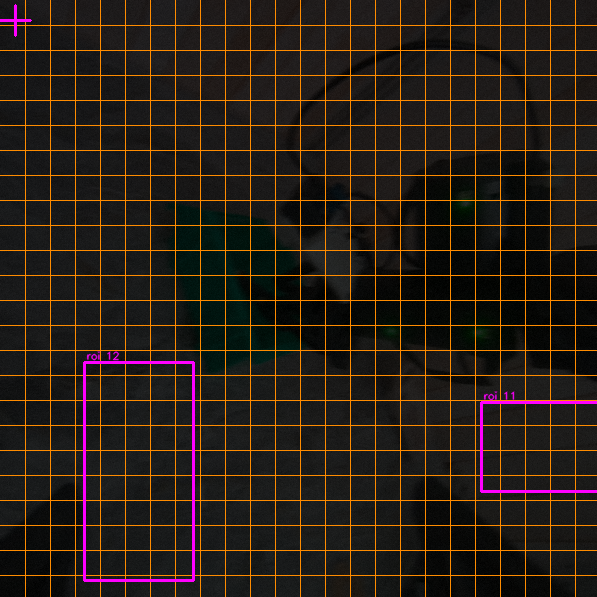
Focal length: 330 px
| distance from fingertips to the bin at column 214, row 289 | 0.24 m |
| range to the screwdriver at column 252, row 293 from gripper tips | 0.27 m |
